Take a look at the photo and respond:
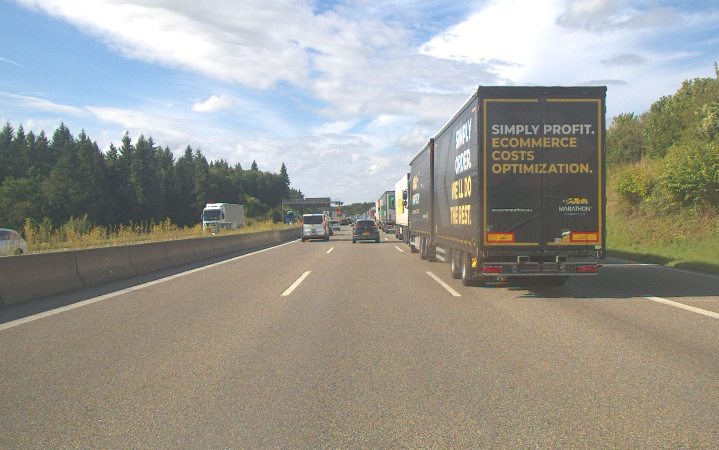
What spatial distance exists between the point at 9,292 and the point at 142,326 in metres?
4.13

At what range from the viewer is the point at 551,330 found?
925 cm

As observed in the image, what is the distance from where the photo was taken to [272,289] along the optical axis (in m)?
14.9

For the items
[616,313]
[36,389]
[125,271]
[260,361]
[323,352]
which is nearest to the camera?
[36,389]

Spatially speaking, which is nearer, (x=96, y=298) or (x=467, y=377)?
(x=467, y=377)

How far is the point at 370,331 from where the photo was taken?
362 inches

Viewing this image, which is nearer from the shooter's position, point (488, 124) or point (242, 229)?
point (488, 124)

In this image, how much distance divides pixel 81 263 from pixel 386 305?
7878mm

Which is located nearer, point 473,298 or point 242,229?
point 473,298

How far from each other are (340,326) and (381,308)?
2101 mm

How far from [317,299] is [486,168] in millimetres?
4130

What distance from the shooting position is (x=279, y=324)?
9823 millimetres

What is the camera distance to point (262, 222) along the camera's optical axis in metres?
53.2

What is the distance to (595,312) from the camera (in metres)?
10.7

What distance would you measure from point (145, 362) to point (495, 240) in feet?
24.8

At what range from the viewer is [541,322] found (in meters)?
10.0

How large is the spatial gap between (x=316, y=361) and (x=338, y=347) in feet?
2.91

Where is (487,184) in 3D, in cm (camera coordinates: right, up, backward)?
(253, 77, -1291)

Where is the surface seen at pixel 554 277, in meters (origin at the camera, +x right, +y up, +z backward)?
(4.43, -1.14, -14.91)

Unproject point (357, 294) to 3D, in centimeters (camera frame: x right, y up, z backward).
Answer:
(-4, -137, -1363)

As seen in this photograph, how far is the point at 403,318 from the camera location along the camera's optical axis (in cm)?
1046

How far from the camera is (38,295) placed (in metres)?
13.1

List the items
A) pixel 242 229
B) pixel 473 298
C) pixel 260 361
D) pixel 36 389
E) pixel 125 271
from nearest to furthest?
pixel 36 389
pixel 260 361
pixel 473 298
pixel 125 271
pixel 242 229
